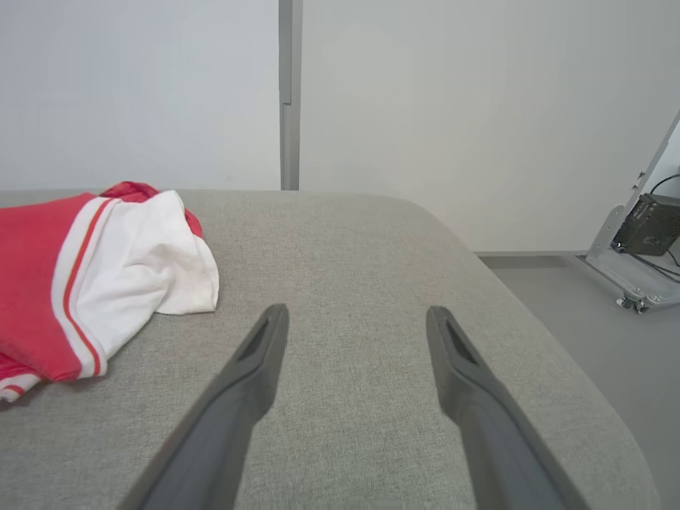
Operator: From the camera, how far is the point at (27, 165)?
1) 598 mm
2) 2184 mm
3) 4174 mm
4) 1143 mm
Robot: 1
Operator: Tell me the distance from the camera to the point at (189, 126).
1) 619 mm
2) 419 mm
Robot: 1
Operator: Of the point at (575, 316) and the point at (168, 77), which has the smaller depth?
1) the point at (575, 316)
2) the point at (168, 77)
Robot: 2
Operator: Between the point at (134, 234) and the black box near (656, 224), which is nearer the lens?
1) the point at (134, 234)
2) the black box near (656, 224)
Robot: 1
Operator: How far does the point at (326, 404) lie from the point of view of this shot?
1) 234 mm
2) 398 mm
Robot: 1
